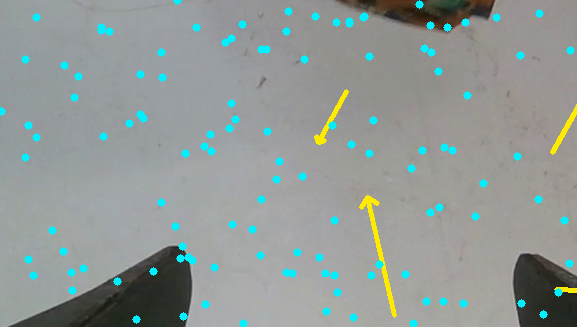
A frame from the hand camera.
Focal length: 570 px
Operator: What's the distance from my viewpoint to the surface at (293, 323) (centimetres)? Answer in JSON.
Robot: {"result_cm": 34.9}
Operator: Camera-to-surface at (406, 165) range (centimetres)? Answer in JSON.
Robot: {"result_cm": 37.5}
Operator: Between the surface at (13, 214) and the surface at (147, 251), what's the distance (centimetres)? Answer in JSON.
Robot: {"result_cm": 7.5}
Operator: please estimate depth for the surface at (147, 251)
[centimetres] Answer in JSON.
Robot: {"result_cm": 34.5}
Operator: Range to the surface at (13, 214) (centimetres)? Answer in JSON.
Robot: {"result_cm": 33.9}
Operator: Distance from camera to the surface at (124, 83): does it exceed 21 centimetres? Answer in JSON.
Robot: {"result": true}
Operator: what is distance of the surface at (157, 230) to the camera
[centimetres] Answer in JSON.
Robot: {"result_cm": 34.8}
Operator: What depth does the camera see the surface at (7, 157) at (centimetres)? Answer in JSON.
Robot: {"result_cm": 34.3}
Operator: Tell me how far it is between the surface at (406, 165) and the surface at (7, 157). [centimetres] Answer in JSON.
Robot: {"result_cm": 24.0}
